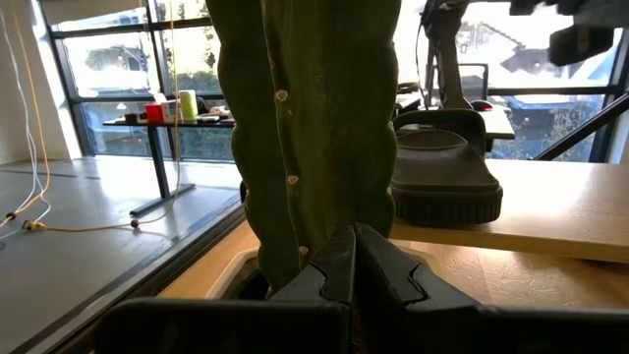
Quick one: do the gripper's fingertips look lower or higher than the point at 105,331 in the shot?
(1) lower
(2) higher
2
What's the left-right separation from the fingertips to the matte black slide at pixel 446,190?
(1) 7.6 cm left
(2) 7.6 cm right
2
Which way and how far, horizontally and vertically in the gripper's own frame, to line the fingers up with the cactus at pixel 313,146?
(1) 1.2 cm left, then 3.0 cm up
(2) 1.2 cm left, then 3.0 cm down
1
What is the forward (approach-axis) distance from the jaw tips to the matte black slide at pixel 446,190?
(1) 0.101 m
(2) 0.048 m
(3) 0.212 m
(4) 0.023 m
1
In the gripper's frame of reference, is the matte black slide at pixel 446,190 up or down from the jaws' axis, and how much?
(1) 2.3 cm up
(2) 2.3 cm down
2
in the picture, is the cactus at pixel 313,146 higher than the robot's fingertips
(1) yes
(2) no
1
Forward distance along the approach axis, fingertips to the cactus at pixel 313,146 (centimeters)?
0.8 cm
